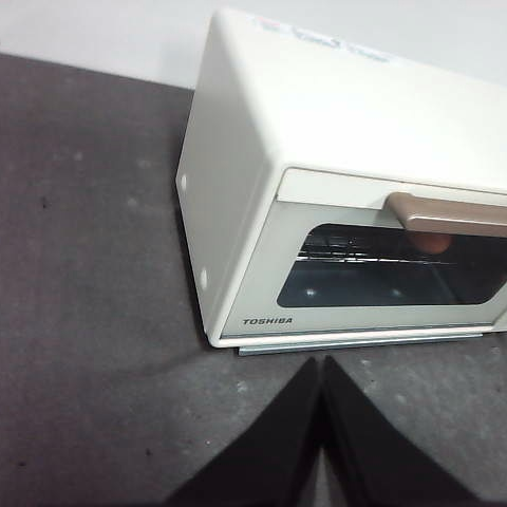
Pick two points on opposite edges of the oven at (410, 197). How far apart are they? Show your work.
Actual size ≈ 26.9 cm
Endpoints: (376, 344), (440, 70)
Size in the image = √((440 - 376)² + (344 - 70)²) = 281 px
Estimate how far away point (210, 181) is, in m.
0.371
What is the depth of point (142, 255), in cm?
44.5
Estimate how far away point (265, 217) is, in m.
0.285
